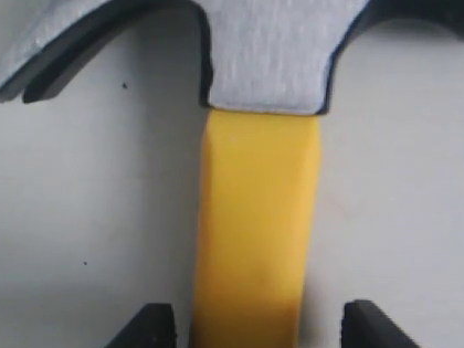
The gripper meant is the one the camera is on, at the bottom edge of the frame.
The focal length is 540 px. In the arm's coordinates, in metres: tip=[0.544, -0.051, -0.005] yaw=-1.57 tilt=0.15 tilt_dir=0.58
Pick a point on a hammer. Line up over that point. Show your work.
Hammer: at (252, 277)
Spot straight below the gripper: (260, 343)
Offset right in the image ≈ -0.002 m
Offset up in the image ≈ 0.019 m
Image right, in the arm's axes = (cos(yaw), sin(yaw)) = (cos(-1.57), sin(-1.57)) = (0.001, -1.000)
Image up, in the arm's axes = (-sin(yaw), cos(yaw)) = (1.000, 0.001)
Move = offset right · image right + offset up · image up = -0.002 · (0.001, -1.000) + 0.019 · (1.000, 0.001) = (0.019, 0.002) m
Goal = tip + move = (0.544, -0.051) + (0.019, 0.002) = (0.563, -0.049) m
Length of the move = √(0.019² + 0.002²) = 0.019 m
Lined up before the move (within 0.02 m)? 0.019 < 0.02, so yes
